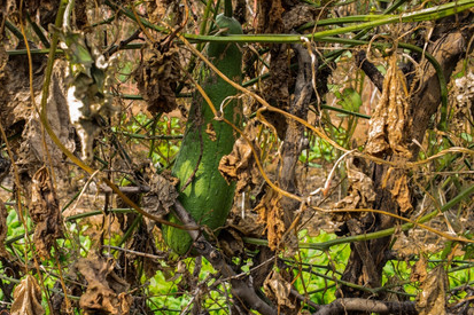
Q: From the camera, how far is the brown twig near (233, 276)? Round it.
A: ~54 inches
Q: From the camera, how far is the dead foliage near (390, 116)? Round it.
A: ~47 inches
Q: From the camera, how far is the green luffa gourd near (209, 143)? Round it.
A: ~55 inches
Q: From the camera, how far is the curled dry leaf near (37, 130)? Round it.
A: ~49 inches
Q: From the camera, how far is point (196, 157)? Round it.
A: ~55 inches
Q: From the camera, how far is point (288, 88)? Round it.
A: ~57 inches
